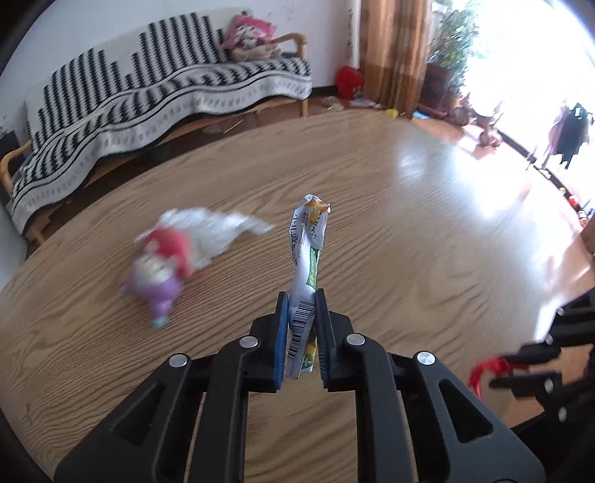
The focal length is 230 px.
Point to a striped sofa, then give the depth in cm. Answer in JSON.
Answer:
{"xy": [148, 97], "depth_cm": 64.8}

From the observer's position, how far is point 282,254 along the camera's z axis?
0.214 m

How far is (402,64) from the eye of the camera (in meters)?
1.373

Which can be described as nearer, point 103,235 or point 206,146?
point 103,235

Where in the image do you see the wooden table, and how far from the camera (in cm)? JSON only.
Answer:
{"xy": [427, 237], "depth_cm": 23.1}

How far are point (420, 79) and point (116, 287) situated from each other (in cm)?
228.0

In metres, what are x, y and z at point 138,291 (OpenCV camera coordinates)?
(-0.133, 0.041, 0.153)

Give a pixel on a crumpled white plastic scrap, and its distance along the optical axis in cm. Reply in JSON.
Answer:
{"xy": [219, 230], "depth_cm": 18.1}

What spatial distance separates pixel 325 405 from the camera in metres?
0.132

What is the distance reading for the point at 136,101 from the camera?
0.625 meters

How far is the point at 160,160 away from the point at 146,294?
1.361m

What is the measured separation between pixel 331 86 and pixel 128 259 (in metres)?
2.454

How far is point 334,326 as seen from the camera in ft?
0.288

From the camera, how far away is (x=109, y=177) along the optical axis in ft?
3.573

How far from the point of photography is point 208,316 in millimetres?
173

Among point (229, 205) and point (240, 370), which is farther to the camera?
point (229, 205)

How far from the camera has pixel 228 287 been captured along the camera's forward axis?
191mm

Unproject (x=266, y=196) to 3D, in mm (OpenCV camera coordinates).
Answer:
(-39, -54, 266)

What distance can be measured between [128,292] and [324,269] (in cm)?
19.8
